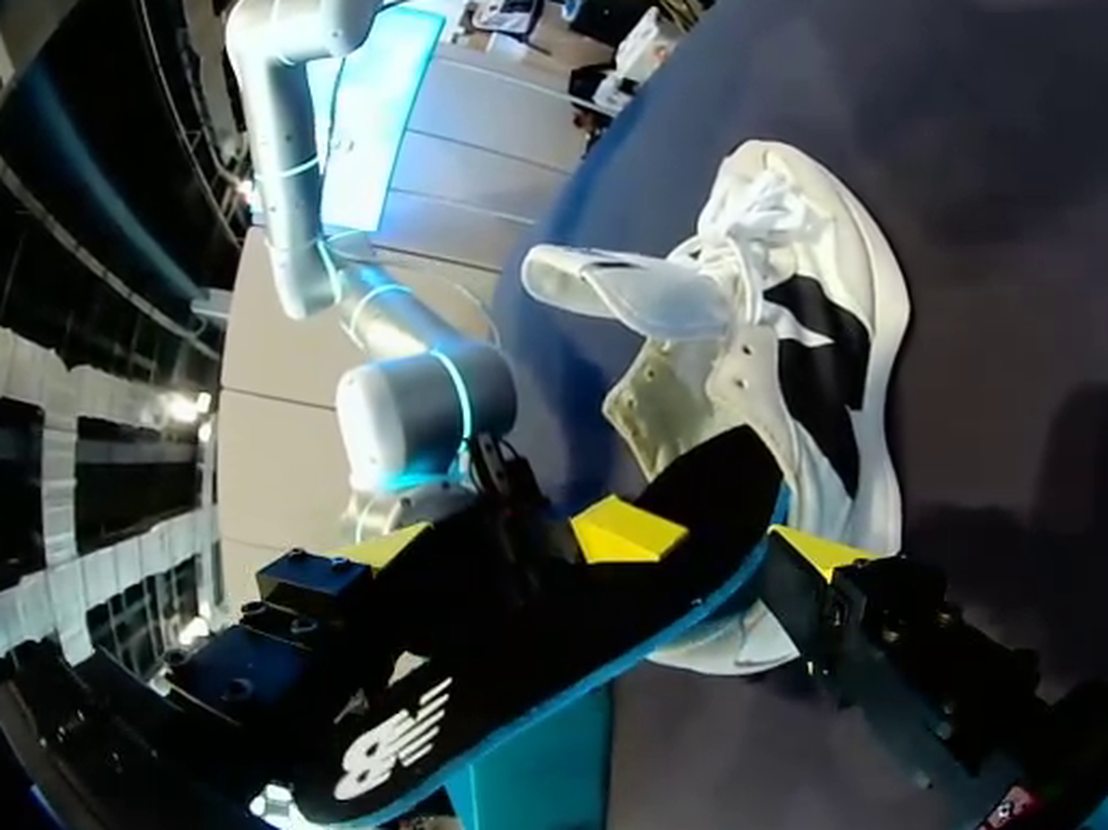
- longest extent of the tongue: 83 millimetres
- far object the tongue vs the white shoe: the white shoe
